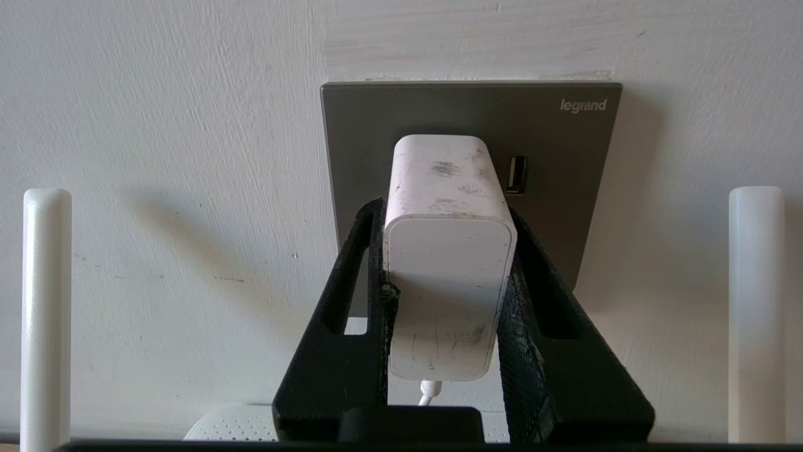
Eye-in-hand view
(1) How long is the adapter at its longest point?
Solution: 6.6 centimeters
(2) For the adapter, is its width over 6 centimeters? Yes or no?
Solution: No
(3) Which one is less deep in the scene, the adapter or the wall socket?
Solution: The adapter
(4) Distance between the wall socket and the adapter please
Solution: 5.3 centimeters
